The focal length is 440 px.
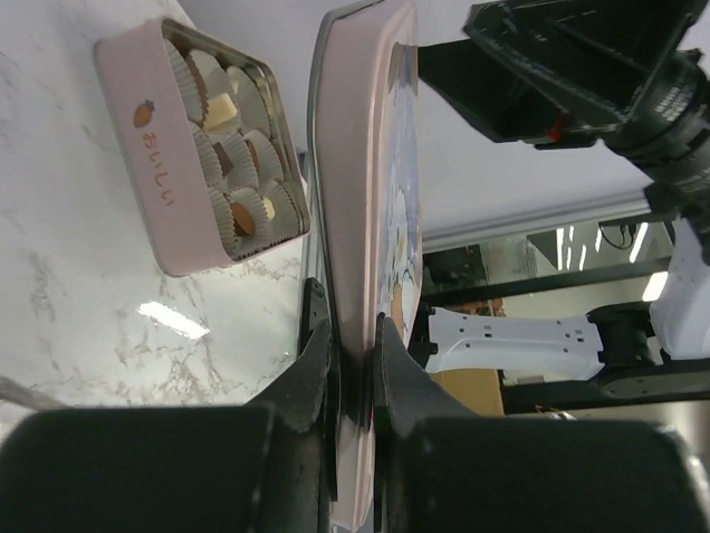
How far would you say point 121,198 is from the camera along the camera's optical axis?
0.309 meters

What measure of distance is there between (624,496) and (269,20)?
558 mm

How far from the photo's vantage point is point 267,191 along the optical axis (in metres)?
0.455

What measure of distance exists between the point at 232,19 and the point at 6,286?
0.392 m

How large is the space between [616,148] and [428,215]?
0.566 meters

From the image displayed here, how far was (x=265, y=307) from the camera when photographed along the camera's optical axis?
18.43 inches

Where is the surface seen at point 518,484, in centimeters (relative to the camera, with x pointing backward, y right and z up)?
(-3.0, 1.1, -1.5)

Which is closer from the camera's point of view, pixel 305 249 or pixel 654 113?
pixel 654 113

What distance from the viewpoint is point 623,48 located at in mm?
197

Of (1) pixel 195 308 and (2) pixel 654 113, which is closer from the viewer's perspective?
(2) pixel 654 113

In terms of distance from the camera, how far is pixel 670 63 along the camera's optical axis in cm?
22.4

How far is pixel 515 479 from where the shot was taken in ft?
0.098

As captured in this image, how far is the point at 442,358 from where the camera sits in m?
0.470

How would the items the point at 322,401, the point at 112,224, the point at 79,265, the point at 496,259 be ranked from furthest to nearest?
the point at 496,259
the point at 112,224
the point at 79,265
the point at 322,401

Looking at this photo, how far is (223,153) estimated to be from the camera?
400 mm

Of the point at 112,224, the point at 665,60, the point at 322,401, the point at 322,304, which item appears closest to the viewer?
the point at 322,401

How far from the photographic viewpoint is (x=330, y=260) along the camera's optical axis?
109 millimetres

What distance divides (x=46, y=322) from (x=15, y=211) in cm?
6.2

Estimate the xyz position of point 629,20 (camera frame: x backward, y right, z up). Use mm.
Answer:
(-197, 126, 113)

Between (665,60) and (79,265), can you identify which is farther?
(79,265)

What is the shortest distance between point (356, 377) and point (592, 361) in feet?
1.527

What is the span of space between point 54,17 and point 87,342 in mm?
210

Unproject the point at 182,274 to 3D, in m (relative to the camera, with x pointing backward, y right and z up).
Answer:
(-0.341, -0.134, -0.006)
